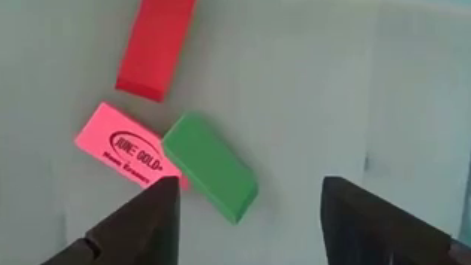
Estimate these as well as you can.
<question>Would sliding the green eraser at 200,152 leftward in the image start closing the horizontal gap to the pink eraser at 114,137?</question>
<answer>yes</answer>
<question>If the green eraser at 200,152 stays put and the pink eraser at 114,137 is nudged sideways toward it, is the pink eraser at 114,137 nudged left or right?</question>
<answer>right</answer>
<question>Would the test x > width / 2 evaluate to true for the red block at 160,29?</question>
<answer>no</answer>
